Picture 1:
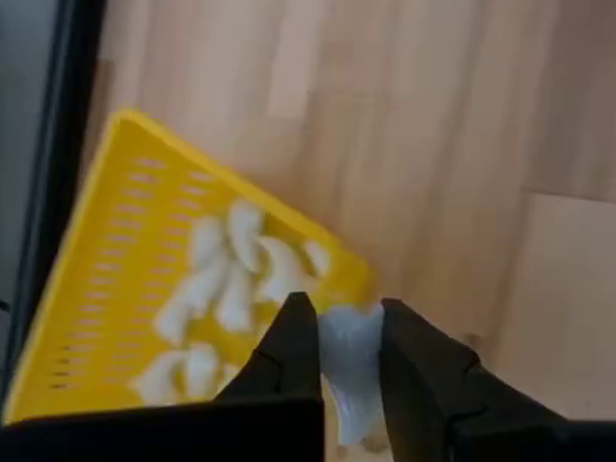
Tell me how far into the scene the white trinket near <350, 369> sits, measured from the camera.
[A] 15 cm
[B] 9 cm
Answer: B
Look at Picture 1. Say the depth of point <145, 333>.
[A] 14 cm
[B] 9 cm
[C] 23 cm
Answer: C
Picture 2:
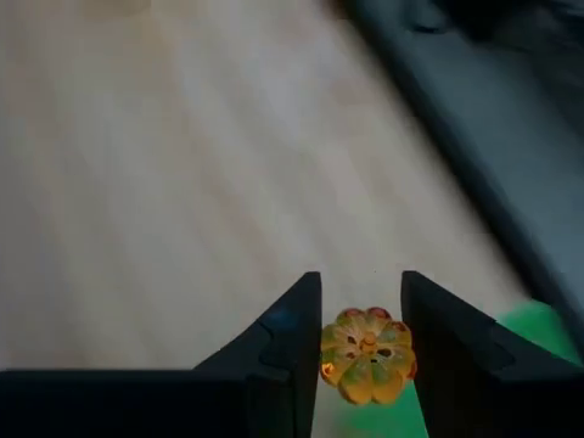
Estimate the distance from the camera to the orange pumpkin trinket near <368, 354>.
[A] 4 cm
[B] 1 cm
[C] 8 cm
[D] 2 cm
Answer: C
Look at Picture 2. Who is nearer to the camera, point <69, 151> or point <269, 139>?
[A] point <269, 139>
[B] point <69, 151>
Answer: B
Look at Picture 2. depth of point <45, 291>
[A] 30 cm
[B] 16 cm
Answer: B
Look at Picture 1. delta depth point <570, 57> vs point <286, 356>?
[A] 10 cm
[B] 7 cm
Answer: B
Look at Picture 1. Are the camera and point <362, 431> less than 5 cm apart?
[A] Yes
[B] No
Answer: B
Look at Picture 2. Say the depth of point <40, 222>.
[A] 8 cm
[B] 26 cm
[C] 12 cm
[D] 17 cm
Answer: D
